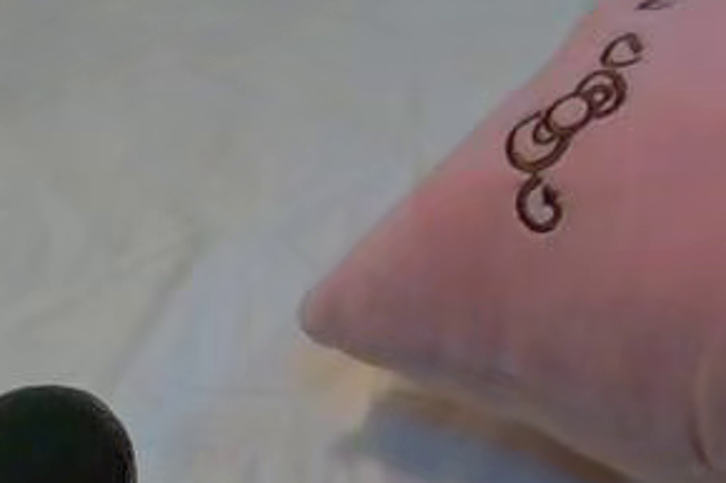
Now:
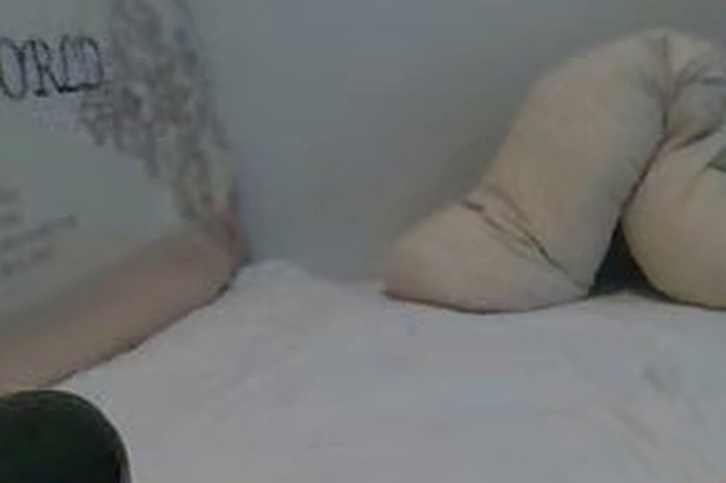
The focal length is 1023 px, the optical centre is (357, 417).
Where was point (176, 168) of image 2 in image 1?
out of view
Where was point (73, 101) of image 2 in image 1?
out of view
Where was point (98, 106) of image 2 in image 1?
out of view
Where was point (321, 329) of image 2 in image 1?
out of view
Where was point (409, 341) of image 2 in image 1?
out of view
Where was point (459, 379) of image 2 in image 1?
out of view
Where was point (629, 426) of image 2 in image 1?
out of view
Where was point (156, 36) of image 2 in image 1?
out of view
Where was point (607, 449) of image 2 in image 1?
out of view
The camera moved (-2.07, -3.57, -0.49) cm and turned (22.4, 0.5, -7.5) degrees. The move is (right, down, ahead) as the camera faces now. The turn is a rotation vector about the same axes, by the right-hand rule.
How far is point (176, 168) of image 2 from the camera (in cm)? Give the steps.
Match in image 1: out of view, so can't triangulate
Depth ≈ 121.5 cm
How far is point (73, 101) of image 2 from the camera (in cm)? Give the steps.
Match in image 1: out of view, so can't triangulate
Depth ≈ 103.8 cm
